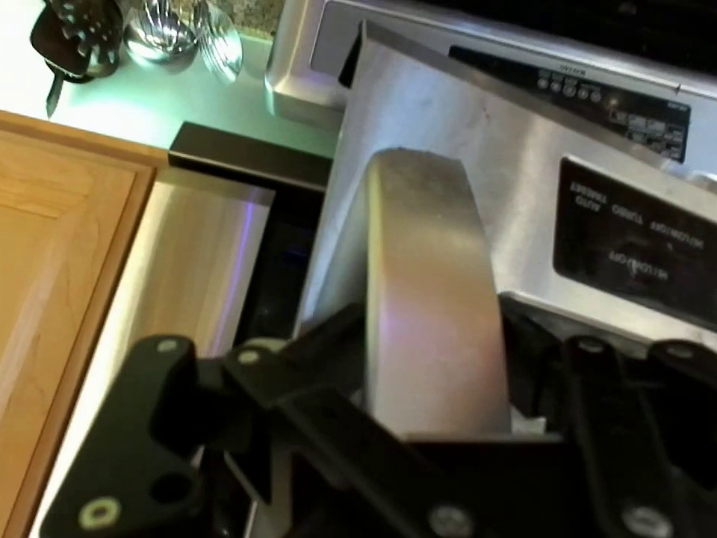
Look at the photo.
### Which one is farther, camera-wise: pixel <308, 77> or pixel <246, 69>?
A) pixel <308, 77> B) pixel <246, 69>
B

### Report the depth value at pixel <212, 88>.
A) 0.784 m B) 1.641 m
A

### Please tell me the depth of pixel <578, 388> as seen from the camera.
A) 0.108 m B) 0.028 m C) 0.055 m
A

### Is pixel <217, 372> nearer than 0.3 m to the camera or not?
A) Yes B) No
A

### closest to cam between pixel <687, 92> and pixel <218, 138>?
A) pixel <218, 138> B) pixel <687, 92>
A

